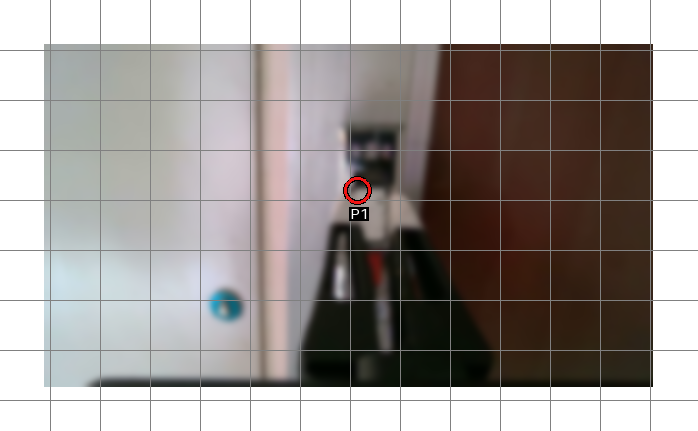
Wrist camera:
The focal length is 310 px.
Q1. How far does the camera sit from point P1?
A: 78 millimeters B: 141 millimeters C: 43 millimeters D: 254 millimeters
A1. B

